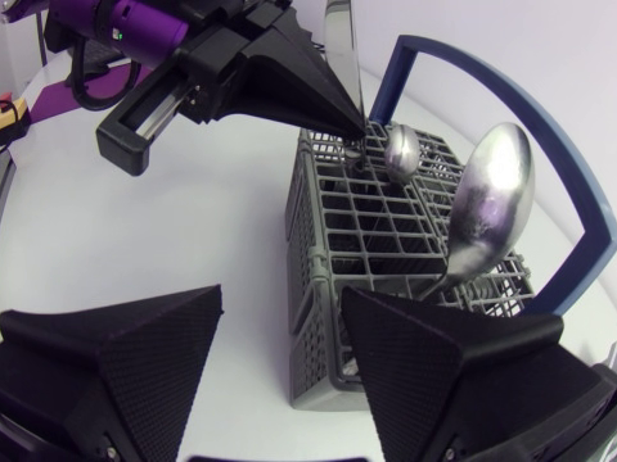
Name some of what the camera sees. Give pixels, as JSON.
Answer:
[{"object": "large spoon", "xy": [487, 204]}]

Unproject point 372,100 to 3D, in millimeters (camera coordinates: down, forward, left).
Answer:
(-294, 609, -150)

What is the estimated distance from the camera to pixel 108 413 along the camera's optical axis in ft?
0.126

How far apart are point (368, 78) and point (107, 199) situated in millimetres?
718

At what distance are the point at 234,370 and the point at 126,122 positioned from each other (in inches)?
7.37

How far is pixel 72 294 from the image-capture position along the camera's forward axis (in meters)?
0.200

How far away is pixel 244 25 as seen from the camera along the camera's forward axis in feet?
0.390

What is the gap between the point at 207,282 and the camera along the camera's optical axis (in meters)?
0.247

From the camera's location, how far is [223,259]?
26.6cm

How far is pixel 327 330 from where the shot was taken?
11.8cm

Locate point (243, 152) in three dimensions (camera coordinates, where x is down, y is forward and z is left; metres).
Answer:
(-0.108, 0.383, 0.088)

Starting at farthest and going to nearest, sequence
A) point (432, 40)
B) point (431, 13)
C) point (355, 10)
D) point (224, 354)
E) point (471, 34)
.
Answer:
point (355, 10)
point (431, 13)
point (471, 34)
point (224, 354)
point (432, 40)

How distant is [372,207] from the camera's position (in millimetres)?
174

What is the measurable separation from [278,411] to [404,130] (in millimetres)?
220

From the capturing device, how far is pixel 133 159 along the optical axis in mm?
86

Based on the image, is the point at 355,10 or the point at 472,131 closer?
the point at 472,131

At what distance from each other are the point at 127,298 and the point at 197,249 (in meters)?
0.083

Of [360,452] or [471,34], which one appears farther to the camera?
[471,34]
